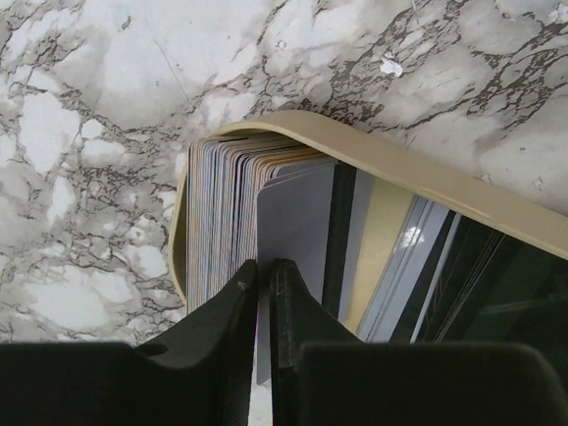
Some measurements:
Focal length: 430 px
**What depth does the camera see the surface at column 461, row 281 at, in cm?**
17.0 centimeters

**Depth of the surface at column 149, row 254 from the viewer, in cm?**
25.1 centimeters

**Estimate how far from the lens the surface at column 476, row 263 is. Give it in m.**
0.165 meters

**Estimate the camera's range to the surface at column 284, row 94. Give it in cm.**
18.2 centimeters

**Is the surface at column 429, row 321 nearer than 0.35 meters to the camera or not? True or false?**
true

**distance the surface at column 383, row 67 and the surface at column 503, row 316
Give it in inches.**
4.3 inches

